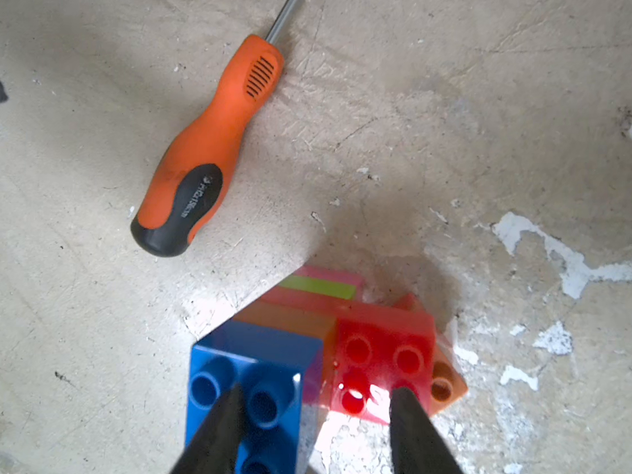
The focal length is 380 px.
Question: A rope from the camera is just long enough to reach the blue brick seen at (x=268, y=359). Would it reach the orange-handled screwdriver seen at (x=192, y=177) too?
Answer: no

Question: Would it be incorrect to say the orange-handled screwdriver seen at (x=192, y=177) sits farther from the lens than the blue brick seen at (x=268, y=359)?
Answer: no

Question: Is the claim 'the orange-handled screwdriver seen at (x=192, y=177) is not on the left side of the photo' correct?
Answer: no

